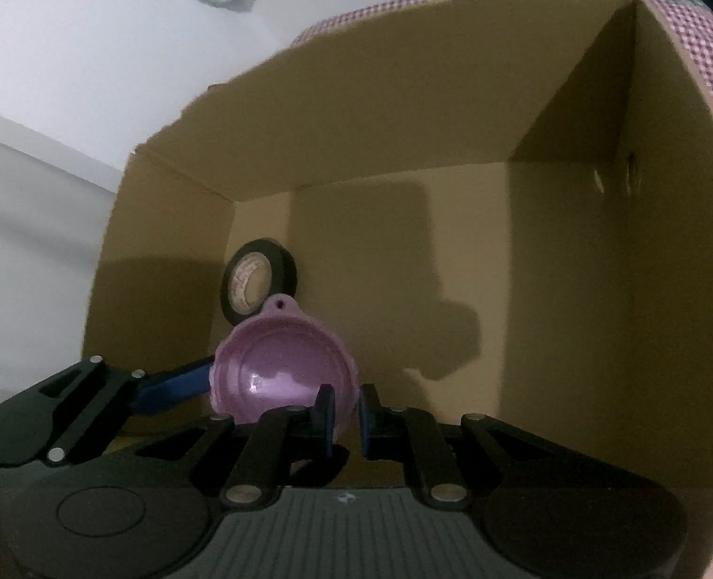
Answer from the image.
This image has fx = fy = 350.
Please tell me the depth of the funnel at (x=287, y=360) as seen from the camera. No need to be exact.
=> 6 inches
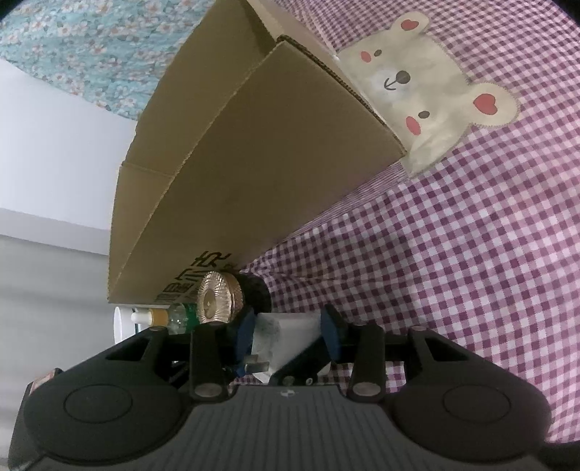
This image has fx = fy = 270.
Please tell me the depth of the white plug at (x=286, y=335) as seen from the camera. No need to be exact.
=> 5 inches
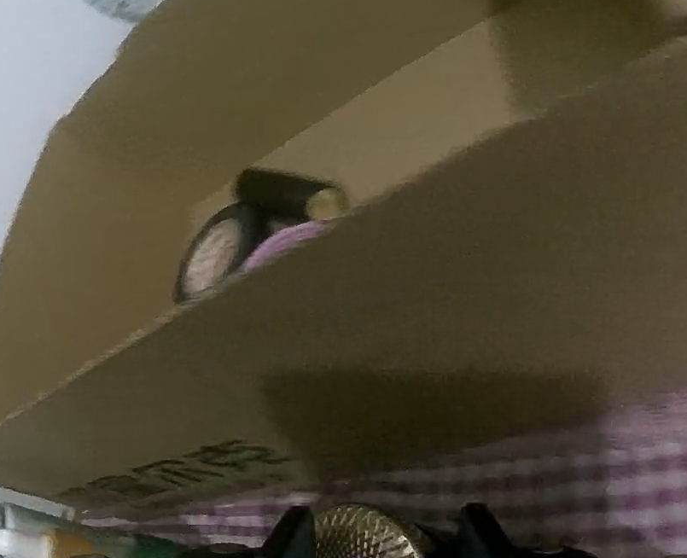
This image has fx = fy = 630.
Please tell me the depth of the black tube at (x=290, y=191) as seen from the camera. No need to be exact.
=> 11 inches
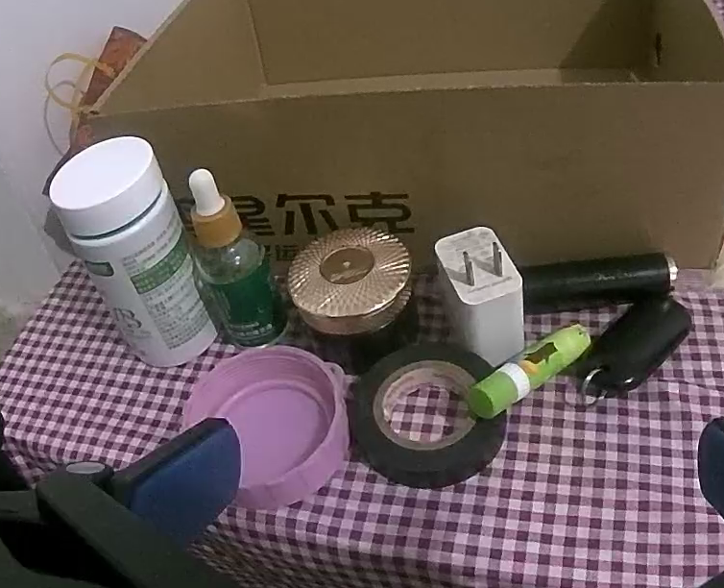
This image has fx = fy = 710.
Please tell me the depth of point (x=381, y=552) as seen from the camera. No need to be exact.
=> 9 inches
